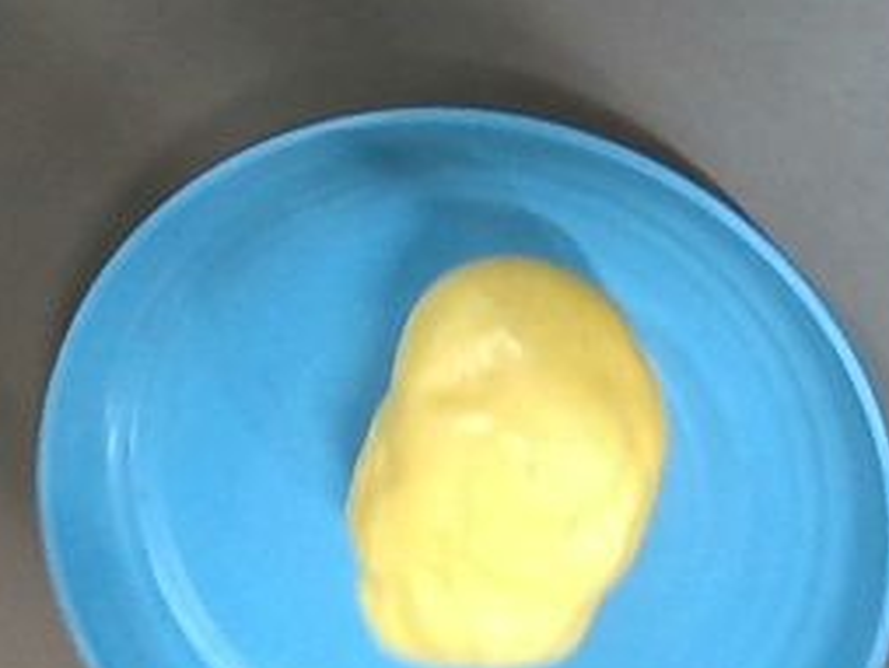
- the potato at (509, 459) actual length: 8.7 centimeters
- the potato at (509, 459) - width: 5.9 centimeters
